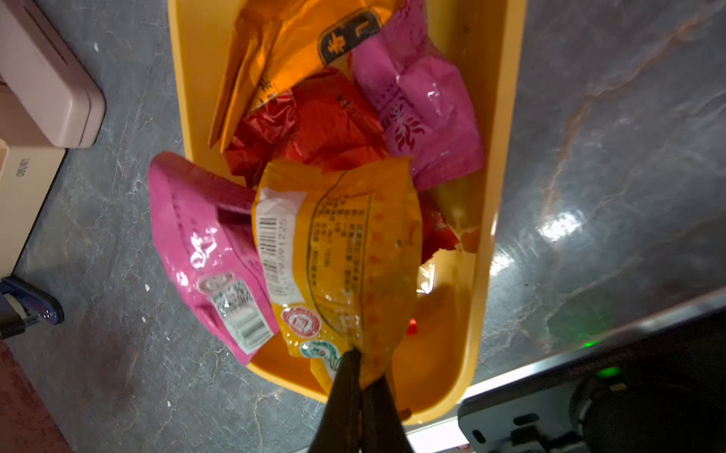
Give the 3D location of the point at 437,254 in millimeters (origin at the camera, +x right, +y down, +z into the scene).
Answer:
(53, 20, 171)

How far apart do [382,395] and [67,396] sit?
0.69 metres

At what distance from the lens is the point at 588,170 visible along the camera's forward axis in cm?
14.0

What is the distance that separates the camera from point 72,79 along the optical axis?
24.1 cm

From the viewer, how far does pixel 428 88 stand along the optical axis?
10.3 centimetres

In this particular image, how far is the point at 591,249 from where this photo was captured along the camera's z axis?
14.6 cm

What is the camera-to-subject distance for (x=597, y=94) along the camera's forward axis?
0.13 m

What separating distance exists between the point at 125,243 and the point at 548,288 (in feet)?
1.37

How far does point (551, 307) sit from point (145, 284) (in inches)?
15.82

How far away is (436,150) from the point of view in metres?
0.11

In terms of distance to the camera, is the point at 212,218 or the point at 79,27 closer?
the point at 212,218

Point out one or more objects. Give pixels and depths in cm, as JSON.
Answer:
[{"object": "box", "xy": [507, 117], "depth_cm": 9.1}, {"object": "yellow bag", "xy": [342, 251], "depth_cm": 7.1}]

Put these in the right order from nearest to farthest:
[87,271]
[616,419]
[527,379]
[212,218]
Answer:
[212,218]
[616,419]
[527,379]
[87,271]

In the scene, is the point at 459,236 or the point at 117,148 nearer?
the point at 459,236

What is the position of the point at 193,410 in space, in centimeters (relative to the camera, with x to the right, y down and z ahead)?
(-21.0, 22.2, 32.3)

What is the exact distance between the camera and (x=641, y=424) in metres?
0.12

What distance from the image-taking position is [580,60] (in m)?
0.13

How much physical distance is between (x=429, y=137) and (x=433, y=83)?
2.1cm
